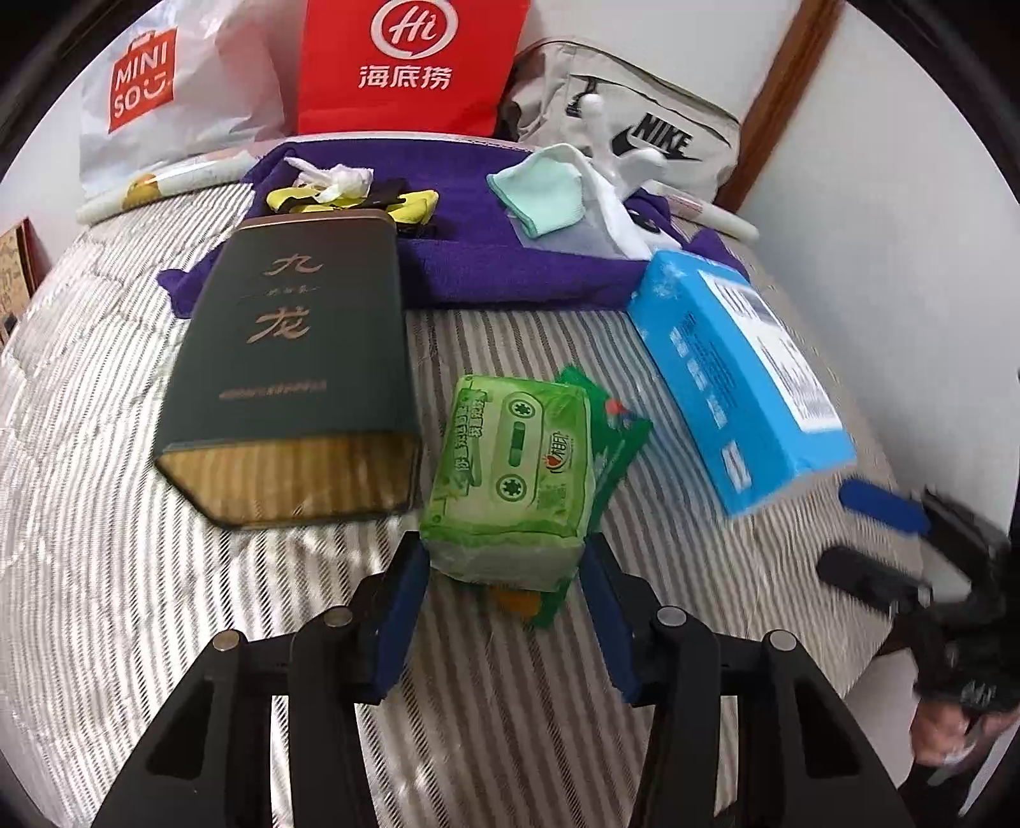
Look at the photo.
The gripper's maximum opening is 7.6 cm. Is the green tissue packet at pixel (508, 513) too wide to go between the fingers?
Nope

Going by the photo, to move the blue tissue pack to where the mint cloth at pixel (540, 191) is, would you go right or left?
left

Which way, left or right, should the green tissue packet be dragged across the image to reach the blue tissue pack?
right

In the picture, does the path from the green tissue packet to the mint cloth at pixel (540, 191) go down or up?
up

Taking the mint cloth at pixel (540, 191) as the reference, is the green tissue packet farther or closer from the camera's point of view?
closer

